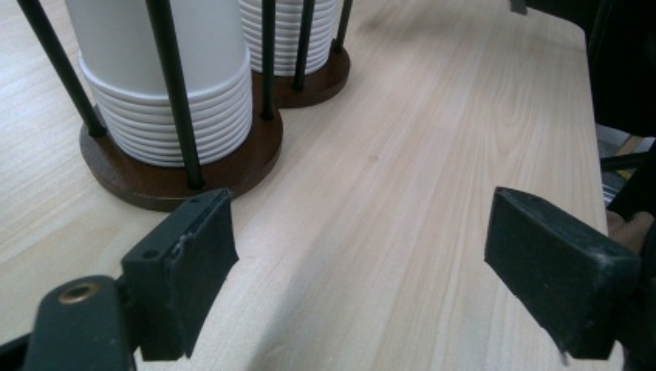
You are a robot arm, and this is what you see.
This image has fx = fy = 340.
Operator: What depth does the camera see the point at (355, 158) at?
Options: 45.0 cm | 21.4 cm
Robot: 21.4 cm
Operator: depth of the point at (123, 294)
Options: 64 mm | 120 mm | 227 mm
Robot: 64 mm
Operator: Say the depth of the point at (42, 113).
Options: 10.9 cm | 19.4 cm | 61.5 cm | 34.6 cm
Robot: 19.4 cm
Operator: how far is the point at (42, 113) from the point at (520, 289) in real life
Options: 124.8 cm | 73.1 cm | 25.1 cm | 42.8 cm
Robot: 25.1 cm
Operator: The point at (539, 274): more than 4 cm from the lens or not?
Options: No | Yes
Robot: Yes
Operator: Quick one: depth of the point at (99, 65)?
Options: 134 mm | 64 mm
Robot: 134 mm
